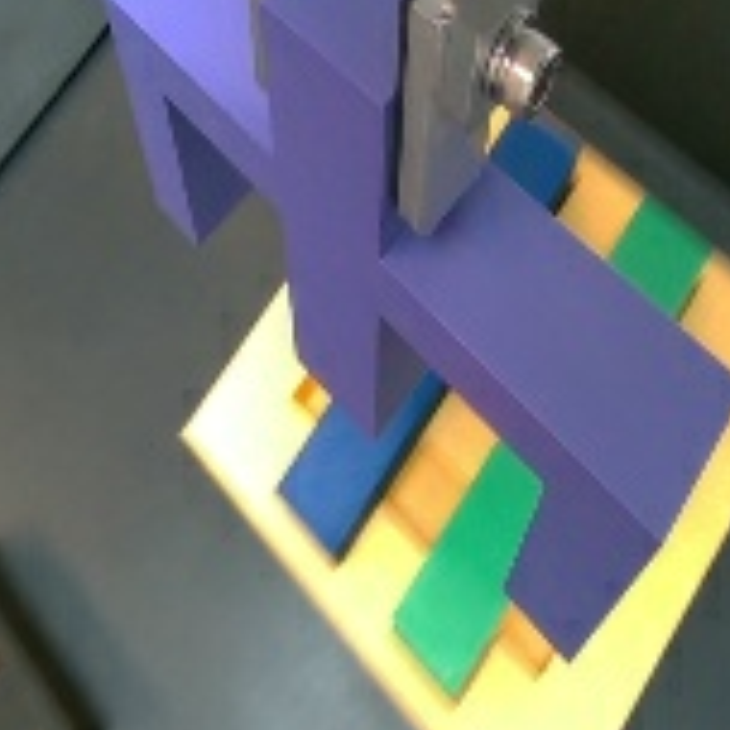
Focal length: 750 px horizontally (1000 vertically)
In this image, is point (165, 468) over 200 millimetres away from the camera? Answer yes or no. yes
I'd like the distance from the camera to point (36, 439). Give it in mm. 468 millimetres
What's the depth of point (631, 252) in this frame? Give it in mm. 371 millimetres
